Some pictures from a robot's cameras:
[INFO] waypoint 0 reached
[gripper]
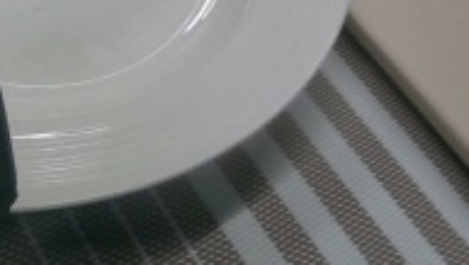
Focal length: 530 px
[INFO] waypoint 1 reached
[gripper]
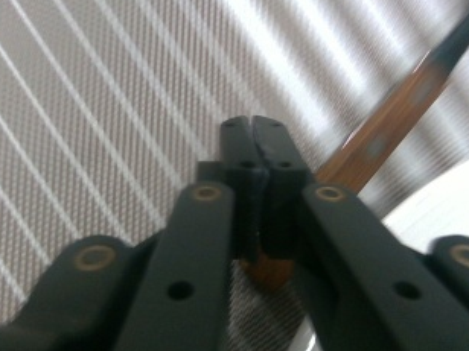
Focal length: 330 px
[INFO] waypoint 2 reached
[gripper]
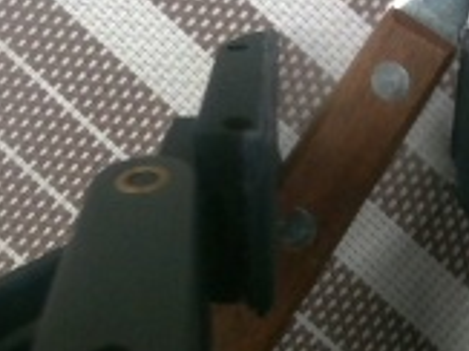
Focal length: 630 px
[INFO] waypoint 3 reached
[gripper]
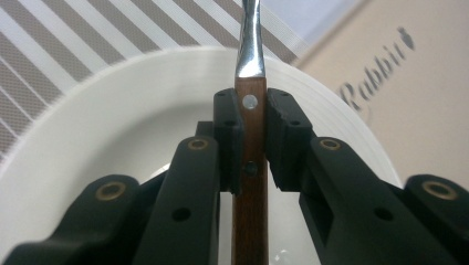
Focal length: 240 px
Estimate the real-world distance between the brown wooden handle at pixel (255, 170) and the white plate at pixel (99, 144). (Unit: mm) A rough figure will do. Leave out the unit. 85
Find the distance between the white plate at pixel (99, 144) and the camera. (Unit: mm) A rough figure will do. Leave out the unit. 127
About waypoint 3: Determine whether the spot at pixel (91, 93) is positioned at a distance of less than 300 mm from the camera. yes
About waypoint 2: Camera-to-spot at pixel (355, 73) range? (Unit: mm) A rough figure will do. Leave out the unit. 94
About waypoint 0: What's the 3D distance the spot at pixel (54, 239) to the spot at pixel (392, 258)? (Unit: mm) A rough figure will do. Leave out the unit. 108
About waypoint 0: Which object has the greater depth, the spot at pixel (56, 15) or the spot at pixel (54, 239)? spot at pixel (56, 15)
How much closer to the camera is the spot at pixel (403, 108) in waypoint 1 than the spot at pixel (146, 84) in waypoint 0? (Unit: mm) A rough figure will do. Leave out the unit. 49
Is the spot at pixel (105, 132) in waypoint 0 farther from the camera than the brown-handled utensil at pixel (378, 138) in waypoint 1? yes
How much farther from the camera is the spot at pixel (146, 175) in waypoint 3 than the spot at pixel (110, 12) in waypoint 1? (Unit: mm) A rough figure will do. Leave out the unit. 26
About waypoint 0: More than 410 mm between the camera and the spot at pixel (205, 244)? no
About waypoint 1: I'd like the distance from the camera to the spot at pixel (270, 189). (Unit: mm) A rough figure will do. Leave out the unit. 85
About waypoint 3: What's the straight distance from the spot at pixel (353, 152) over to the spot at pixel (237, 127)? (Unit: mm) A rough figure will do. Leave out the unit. 38
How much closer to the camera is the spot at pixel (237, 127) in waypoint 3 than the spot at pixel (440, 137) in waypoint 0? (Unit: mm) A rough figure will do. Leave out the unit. 116
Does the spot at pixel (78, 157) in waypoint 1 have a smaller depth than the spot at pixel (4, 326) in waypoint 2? no
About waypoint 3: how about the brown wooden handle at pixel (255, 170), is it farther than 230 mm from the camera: no
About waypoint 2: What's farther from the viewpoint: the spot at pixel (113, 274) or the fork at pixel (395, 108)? fork at pixel (395, 108)
